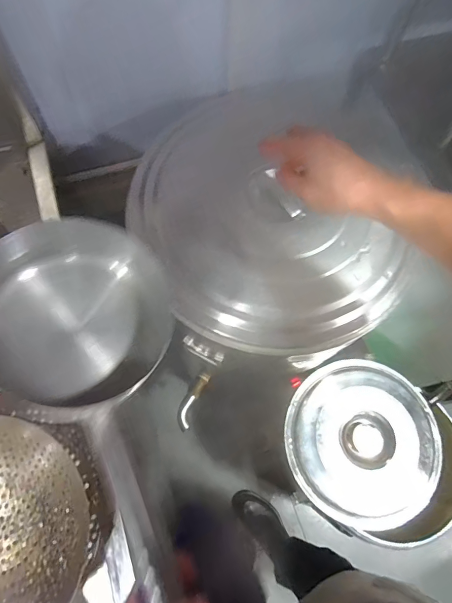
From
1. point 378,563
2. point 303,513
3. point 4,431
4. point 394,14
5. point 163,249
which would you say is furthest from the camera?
point 378,563

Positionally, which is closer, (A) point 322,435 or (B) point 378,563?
(A) point 322,435

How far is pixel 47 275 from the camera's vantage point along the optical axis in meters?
0.373

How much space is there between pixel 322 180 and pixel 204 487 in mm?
1156

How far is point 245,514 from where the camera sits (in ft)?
4.012

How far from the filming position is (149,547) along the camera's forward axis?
0.993 feet

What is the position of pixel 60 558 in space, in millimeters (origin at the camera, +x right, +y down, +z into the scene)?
(-219, 339, 504)

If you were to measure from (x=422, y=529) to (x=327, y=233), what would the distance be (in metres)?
0.678

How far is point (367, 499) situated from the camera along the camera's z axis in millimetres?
803

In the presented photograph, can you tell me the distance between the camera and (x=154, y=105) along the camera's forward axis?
87.8 cm

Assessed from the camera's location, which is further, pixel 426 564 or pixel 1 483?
pixel 426 564

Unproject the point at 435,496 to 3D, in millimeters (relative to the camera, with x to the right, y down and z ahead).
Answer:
(463, 432, 848)

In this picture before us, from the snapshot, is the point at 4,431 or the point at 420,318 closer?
the point at 4,431

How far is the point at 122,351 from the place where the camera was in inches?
17.26

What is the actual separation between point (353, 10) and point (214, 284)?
698 millimetres

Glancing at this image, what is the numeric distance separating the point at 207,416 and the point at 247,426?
0.464 ft

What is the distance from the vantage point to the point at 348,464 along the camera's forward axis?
0.828 metres

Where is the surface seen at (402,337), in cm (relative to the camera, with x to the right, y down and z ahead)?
(51.5, 10.6, 111.9)

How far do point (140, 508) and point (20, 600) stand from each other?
1.145 ft

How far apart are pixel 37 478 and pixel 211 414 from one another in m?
0.764

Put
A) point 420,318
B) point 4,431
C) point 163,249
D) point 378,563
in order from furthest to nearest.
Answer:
point 378,563 → point 420,318 → point 163,249 → point 4,431

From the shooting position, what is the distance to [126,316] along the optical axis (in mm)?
435

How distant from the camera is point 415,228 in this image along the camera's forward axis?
1.187 feet
